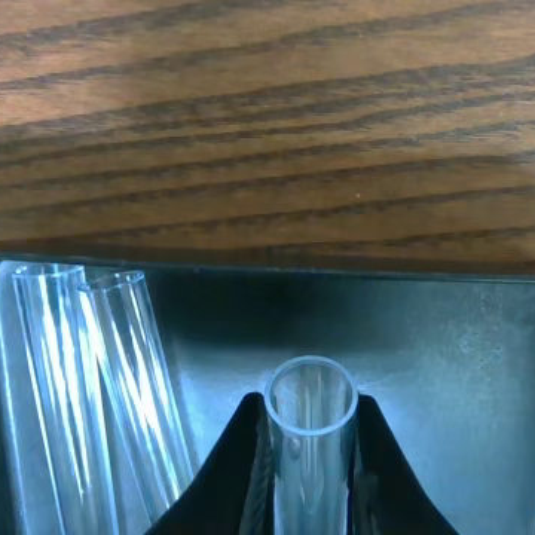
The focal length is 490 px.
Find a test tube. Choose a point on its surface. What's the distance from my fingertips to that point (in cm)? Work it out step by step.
Where the fingertips would meet: at (314, 416), depth: about 9.8 cm
Test tube: at (63, 366), depth: about 13.8 cm
Ahead = object depth - fingertip depth = 13.8 - 9.8 = 4.0 cm
Right of the fingertips: about -7.1 cm
Down from the fingertips: about -0.2 cm
Distance = sqrt(ahead^2 + right^2 + down^2) = sqrt(4.0^2 + (-7.1)^2 + (-0.2)^2) = 8.2 cm
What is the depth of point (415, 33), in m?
0.120
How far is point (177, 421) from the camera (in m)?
0.143
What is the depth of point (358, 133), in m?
0.125
